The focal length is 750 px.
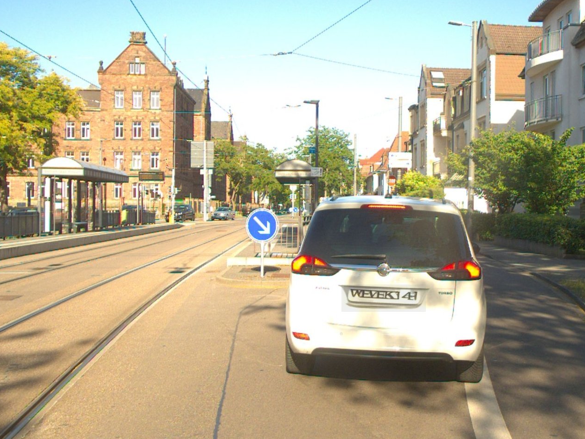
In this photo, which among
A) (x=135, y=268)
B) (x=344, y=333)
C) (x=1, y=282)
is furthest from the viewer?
(x=135, y=268)

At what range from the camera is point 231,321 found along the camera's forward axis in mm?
10223

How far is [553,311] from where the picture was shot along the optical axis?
457 inches

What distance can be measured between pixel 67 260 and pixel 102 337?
44.8 feet

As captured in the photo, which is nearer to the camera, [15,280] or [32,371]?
[32,371]

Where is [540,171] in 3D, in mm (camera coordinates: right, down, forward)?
(9408, -1746, 27825)

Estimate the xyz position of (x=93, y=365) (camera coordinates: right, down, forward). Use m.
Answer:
(-1.92, 1.35, 7.44)

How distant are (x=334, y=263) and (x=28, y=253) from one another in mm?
19138

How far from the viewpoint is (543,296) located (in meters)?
13.6

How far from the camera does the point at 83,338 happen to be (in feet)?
29.4

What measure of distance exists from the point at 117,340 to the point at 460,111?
55.0 meters

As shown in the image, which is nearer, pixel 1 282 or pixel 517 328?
pixel 517 328

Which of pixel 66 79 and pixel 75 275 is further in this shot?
pixel 66 79

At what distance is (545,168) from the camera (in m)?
27.2

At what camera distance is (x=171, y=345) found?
8519 millimetres

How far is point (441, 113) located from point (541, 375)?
190ft

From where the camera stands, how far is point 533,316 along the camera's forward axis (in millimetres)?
11009

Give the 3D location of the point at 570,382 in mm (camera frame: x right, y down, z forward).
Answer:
(2581, 1446, 6800)

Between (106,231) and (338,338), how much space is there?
104 ft

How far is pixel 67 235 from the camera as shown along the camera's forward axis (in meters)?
31.9

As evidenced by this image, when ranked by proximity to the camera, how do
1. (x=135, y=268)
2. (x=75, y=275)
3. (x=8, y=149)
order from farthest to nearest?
(x=8, y=149) → (x=135, y=268) → (x=75, y=275)

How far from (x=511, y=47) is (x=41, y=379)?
4724cm

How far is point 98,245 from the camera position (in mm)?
29871
